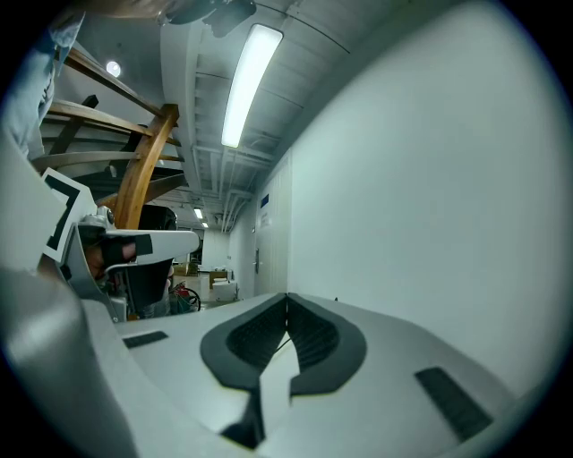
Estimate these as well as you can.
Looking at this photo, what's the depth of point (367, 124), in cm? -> 49.4 cm
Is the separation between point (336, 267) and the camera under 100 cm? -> yep
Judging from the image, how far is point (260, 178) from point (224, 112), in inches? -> 40.5 in
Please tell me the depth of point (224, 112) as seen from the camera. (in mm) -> 1066 mm
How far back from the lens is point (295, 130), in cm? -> 112.0 cm
